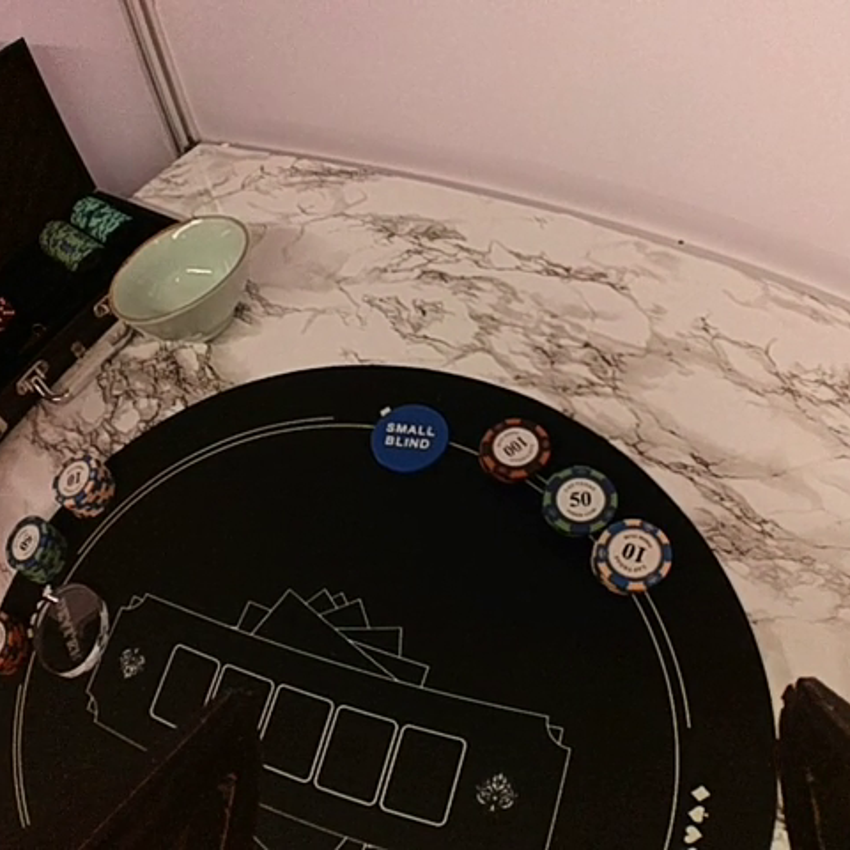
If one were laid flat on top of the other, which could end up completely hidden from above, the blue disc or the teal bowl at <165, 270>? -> The blue disc
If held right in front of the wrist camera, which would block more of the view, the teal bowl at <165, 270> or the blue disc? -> The teal bowl
